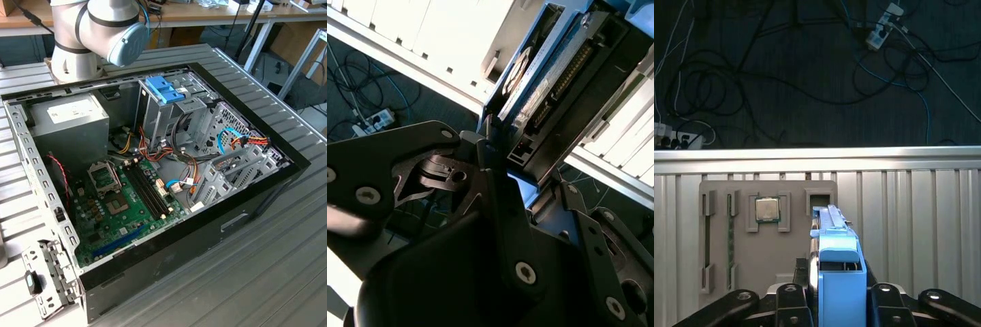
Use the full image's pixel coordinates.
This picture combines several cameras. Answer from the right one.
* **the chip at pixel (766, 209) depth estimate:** 39 cm
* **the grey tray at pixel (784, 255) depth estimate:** 40 cm
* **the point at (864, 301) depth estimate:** 11 cm
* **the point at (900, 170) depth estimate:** 43 cm
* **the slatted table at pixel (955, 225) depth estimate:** 42 cm
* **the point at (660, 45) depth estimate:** 126 cm
